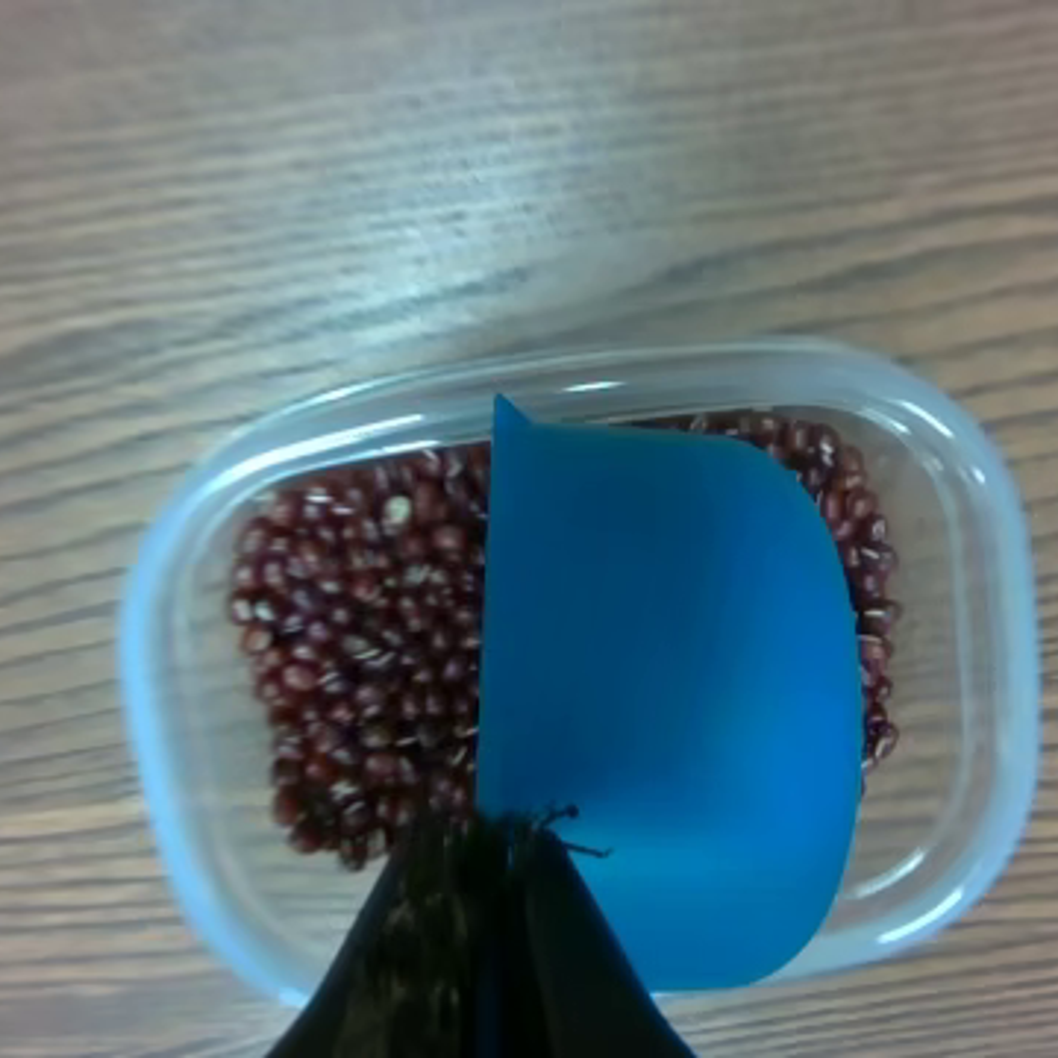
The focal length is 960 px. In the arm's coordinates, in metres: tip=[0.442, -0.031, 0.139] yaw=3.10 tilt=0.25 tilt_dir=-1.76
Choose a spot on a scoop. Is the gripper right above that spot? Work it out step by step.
Scoop: at (668, 633)
Going straight down, the gripper lands at: (489, 599)
Error right in the image: about 0.019 m
Error up in the image: about 0.019 m (as if seen from straight overhead; perspective puts the point's pixel below the landing spot)
Image right, in the arm's axes = (cos(yaw), sin(yaw)) = (cos(3.10), sin(3.10)) = (-0.999, 0.042)
Image up, in the arm's axes = (-sin(yaw), cos(yaw)) = (-0.042, -0.999)
Move = error right * image right + error up * image up = 0.019 * (-0.999, 0.042) + 0.019 * (-0.042, -0.999) = (-0.020, -0.018) m
Goal = tip + move = (0.442, -0.031) + (-0.020, -0.018) = (0.422, -0.049) m
Distance to move = sqrt((-0.020)^2 + (-0.018)^2) = 0.027 m
Lined up (within 0.02 m)? 0.027 >= 0.02, so no
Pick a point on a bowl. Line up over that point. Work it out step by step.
Bowl: at (883, 409)
Going straight down, the gripper lands at: (489, 599)
Error right in the image: about 0.066 m
Error up in the image: about 0.041 m
Image right, in the arm's axes = (cos(yaw), sin(yaw)) = (cos(3.10), sin(3.10)) = (-0.999, 0.042)
Image up, in the arm's axes = (-sin(yaw), cos(yaw)) = (-0.042, -0.999)
Move = error right * image right + error up * image up = 0.066 * (-0.999, 0.042) + 0.041 * (-0.042, -0.999) = (-0.068, -0.038) m
Goal = tip + move = (0.442, -0.031) + (-0.068, -0.038) = (0.374, -0.069) m
Distance to move = sqrt((-0.068)^2 + (-0.038)^2) = 0.078 m
Lined up already (within 0.02 m)? 0.078 >= 0.02, so no
